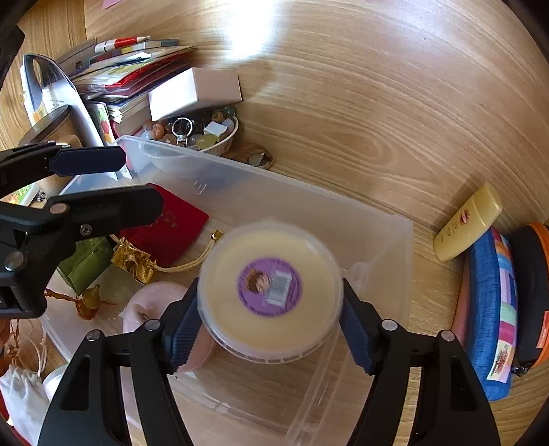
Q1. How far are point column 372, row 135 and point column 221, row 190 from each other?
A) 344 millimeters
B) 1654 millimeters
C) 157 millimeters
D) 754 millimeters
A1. C) 157 millimeters

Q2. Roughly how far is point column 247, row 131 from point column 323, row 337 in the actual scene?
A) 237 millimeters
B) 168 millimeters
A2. A) 237 millimeters

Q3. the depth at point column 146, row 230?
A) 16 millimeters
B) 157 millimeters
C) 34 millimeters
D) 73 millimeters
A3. B) 157 millimeters

